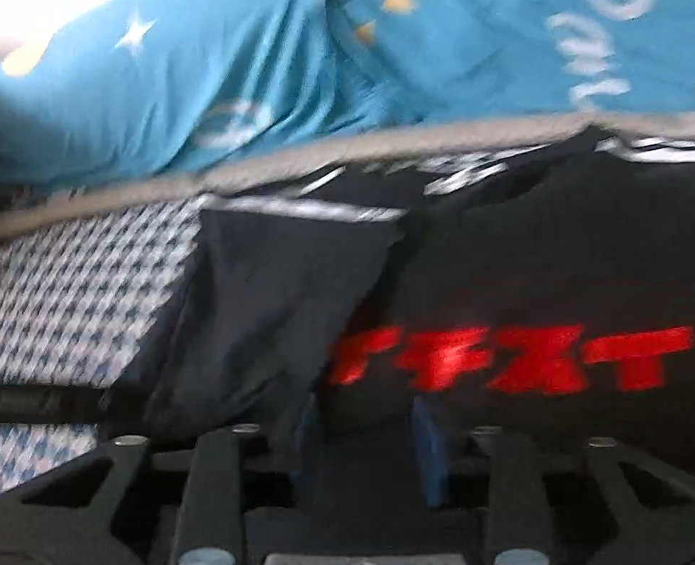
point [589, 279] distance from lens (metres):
0.235
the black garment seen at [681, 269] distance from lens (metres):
0.216
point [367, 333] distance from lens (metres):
0.262
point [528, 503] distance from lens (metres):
0.068
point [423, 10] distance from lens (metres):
0.325
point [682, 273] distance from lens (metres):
0.215
